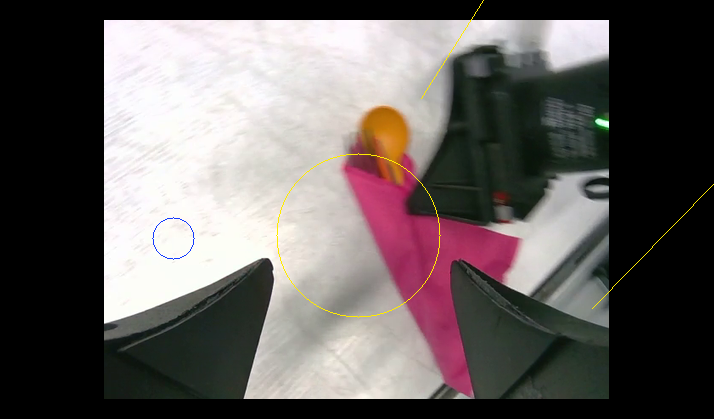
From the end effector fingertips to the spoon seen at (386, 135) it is 157mm.
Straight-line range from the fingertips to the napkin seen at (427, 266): 124mm.
